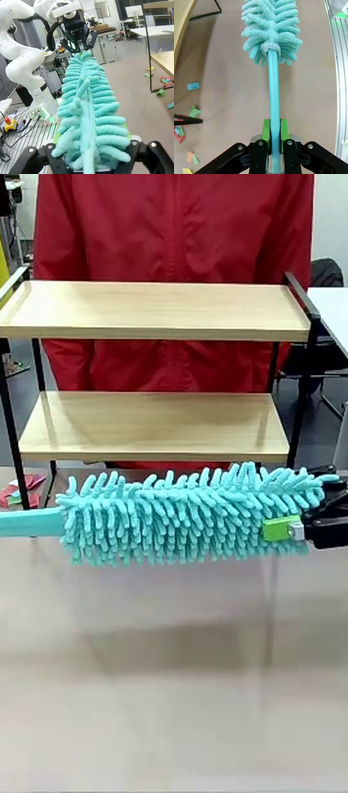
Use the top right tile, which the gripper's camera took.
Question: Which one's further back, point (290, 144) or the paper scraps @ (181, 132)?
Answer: The paper scraps @ (181, 132)

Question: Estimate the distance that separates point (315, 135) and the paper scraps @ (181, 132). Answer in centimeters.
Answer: 42.4 cm

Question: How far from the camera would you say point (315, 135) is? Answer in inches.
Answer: 12.6 in

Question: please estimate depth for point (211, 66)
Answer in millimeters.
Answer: 399 mm

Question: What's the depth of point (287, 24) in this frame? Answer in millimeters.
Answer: 122 mm

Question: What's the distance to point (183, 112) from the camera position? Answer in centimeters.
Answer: 38.6 cm

